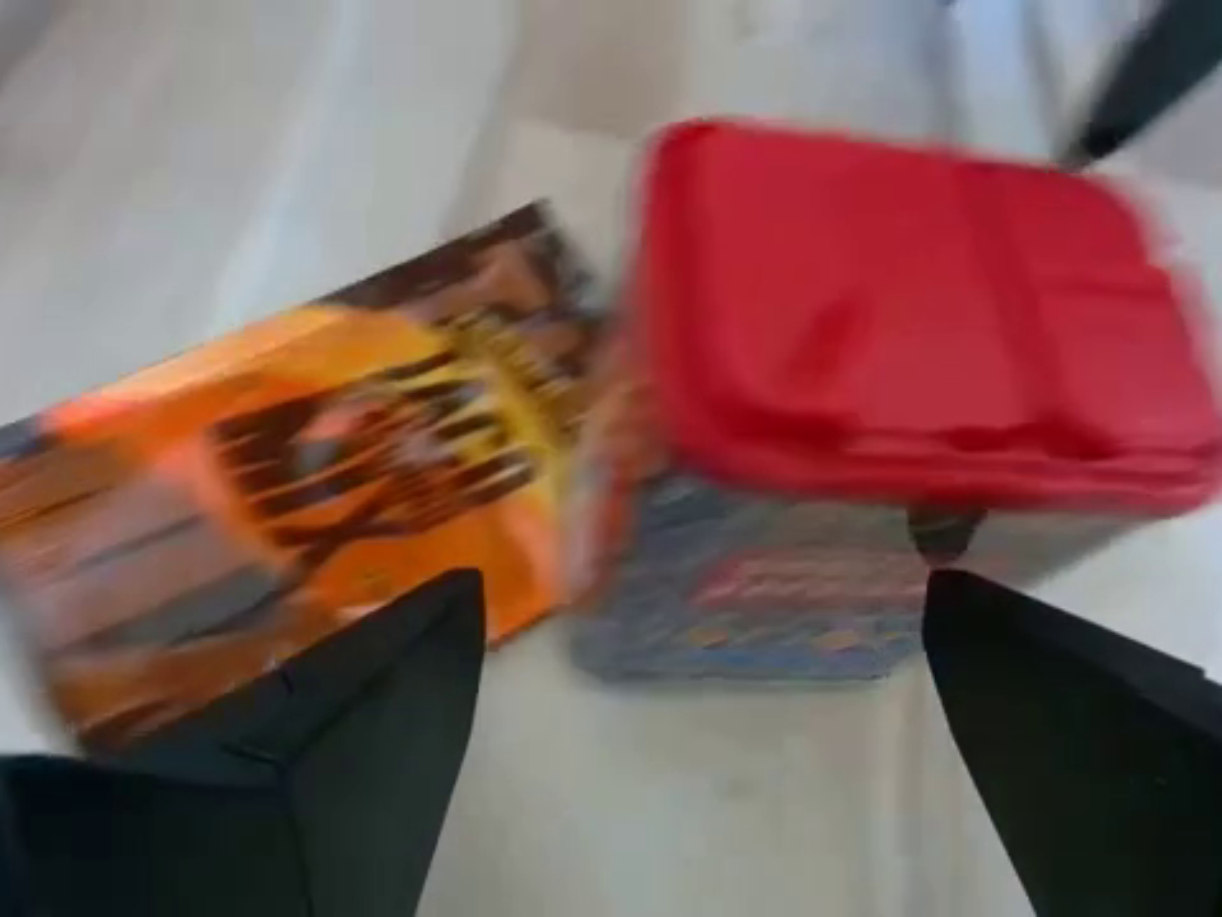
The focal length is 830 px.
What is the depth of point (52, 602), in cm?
11.3
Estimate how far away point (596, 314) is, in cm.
18.2
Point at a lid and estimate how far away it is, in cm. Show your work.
Location: (920, 327)
Edges: (636, 292), (1199, 361)
Size in the image = √((1199 - 636)² + (361 - 292)²) = 567 px
Actual size ≈ 6.1 cm
Depth = focal length · actual size / size in the image = 830 · 6.1 / 567 = 8.9 cm
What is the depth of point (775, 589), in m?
0.108
